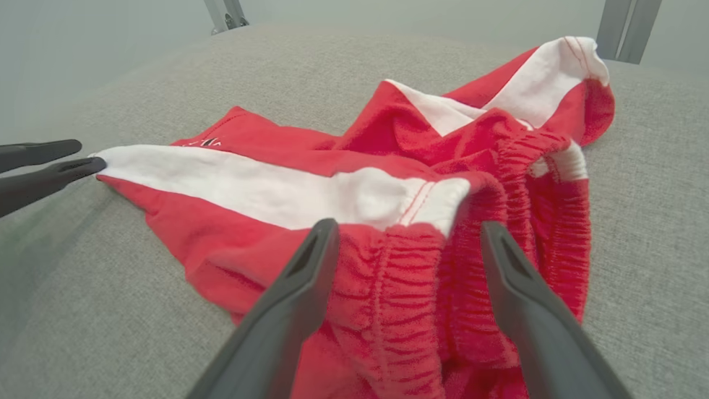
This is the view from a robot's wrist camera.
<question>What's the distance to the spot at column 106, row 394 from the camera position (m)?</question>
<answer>around 0.184 m</answer>
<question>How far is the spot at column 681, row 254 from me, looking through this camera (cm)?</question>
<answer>around 14.9 cm</answer>
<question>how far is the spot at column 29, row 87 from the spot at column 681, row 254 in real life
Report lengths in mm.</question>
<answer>around 1065 mm</answer>
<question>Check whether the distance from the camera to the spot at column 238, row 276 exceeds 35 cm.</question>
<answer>nope</answer>
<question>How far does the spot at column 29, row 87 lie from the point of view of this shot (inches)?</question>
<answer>around 30.7 in</answer>
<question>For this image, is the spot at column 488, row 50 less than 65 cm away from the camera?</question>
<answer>yep</answer>
